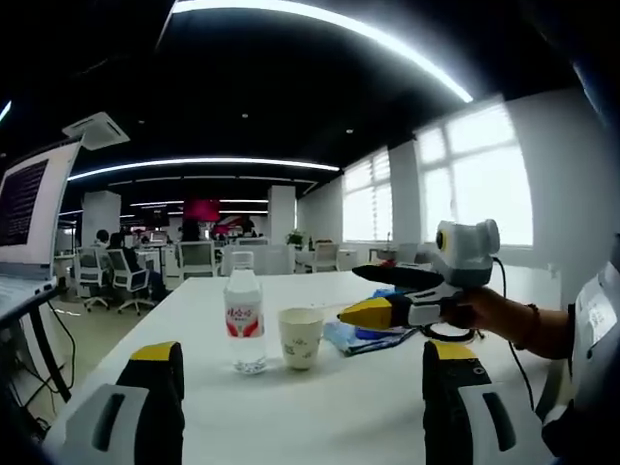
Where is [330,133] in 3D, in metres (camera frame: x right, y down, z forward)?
(0.381, -1.856, 3.645)

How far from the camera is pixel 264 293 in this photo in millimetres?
723

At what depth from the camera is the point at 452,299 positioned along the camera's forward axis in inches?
6.44

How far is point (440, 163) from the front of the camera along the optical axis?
2544mm

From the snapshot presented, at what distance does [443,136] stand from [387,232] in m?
1.956

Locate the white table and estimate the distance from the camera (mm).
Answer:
[342,413], 173 mm

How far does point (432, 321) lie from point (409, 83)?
3139mm

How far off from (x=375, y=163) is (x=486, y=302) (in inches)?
166.79

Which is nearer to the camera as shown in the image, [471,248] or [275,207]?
[471,248]

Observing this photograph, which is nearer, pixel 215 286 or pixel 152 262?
pixel 215 286

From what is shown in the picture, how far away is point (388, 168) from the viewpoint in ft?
11.869

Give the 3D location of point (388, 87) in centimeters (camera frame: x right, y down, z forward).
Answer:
(108.1, -203.2, 228.4)

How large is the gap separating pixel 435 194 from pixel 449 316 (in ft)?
10.167

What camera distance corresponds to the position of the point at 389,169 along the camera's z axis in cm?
356.4

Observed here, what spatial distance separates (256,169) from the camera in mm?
4707

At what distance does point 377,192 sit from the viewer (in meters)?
3.921

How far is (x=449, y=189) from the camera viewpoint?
7.975ft

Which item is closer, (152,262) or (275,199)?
(152,262)
